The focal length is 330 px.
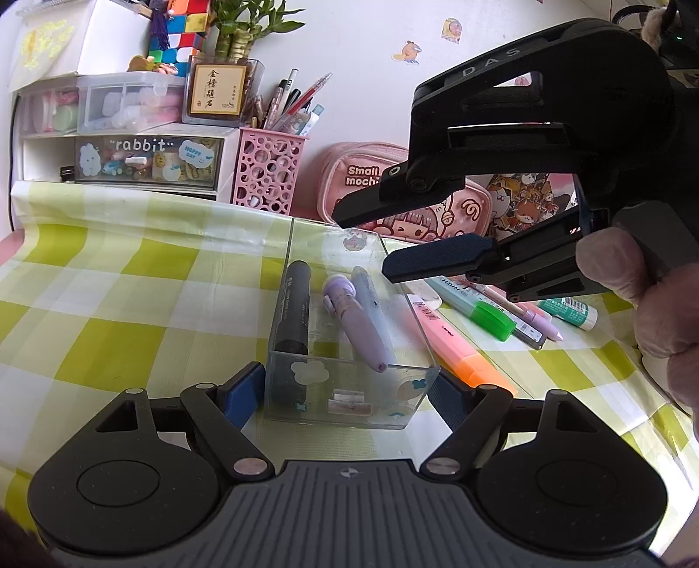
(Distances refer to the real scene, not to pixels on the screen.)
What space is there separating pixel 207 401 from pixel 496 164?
0.12m

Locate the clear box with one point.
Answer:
(350, 393)

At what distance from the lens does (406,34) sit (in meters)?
0.33

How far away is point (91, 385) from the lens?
12.3 cm

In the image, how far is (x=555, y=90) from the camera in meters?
0.07

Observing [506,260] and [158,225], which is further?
[158,225]

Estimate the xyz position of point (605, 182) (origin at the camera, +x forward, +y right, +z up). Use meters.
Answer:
(0.077, 0.084, 0.037)

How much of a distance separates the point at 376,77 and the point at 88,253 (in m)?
0.39

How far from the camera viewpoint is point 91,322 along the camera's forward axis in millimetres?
157

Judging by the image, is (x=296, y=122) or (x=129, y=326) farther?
(x=296, y=122)

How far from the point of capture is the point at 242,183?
0.34 m

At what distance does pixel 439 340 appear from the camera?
8.52 inches

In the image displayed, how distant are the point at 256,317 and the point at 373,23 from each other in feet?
1.28

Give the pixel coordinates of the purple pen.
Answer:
(355, 323)

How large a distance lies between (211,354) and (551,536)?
176 millimetres

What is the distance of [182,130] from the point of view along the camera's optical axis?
9.34 inches

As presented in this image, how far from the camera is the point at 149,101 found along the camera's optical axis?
20.5 centimetres

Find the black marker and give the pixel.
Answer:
[295,313]

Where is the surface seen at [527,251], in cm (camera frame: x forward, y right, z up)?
(12.7, 7.8, 1.9)
